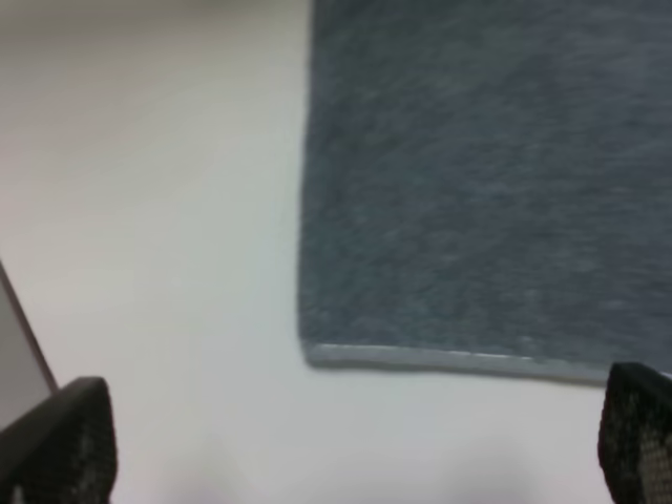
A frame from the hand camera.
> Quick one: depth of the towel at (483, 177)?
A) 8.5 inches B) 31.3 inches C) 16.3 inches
A)
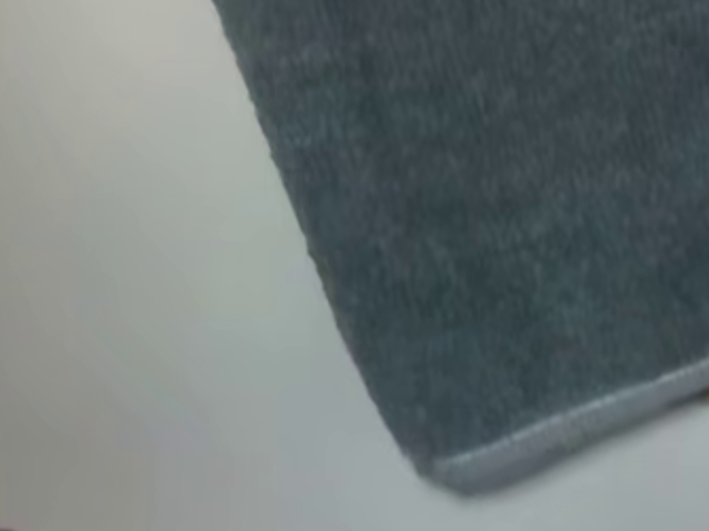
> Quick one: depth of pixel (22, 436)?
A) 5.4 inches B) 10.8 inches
B)
